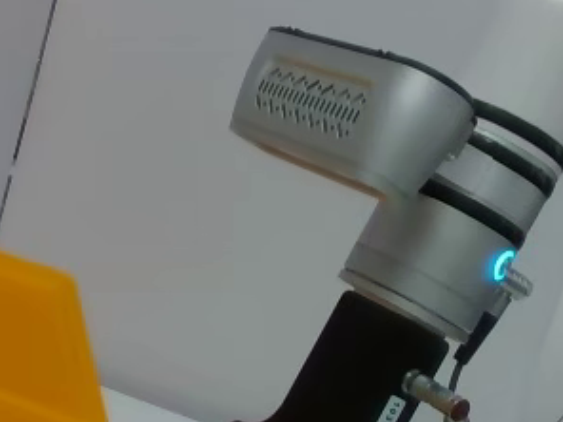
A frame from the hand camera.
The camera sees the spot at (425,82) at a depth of 0.383 m.
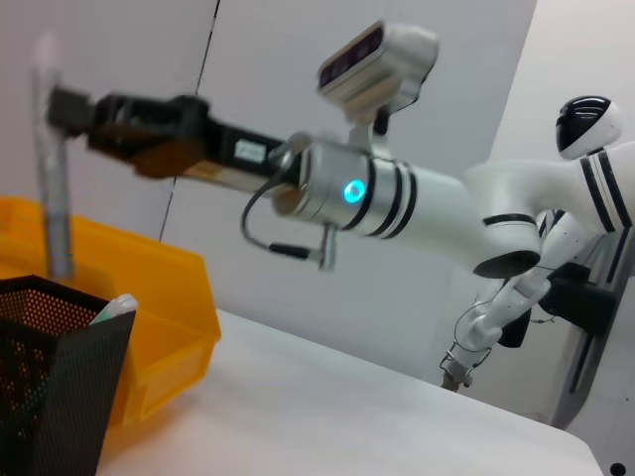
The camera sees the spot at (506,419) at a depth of 0.692 m.
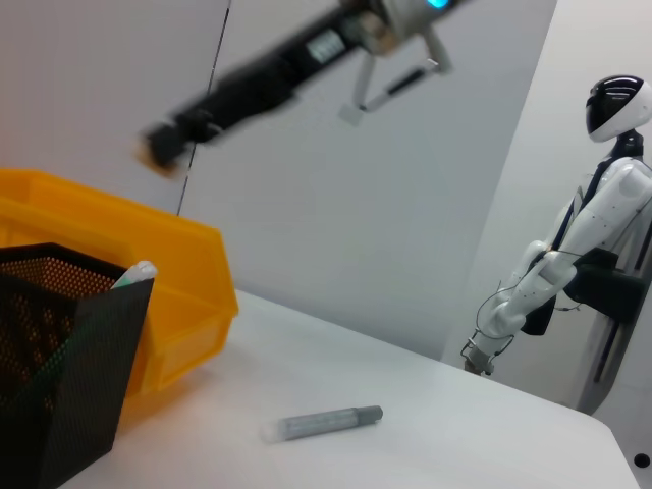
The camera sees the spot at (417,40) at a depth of 0.765 m.
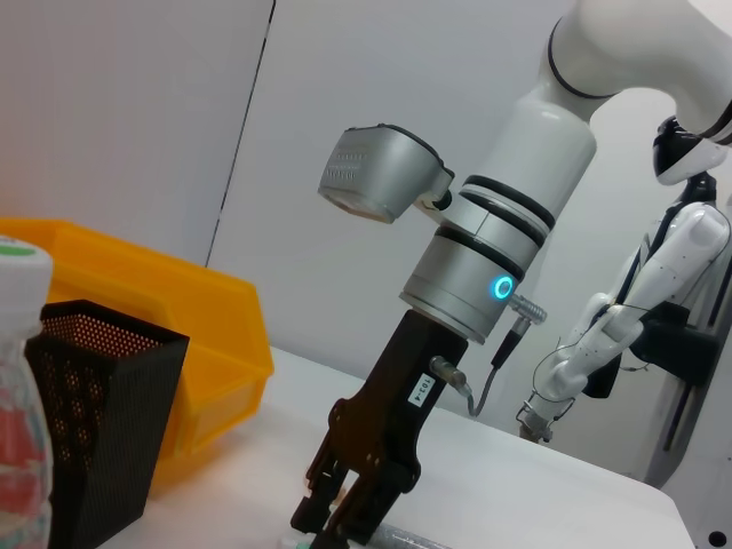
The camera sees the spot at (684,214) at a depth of 1.832 m.
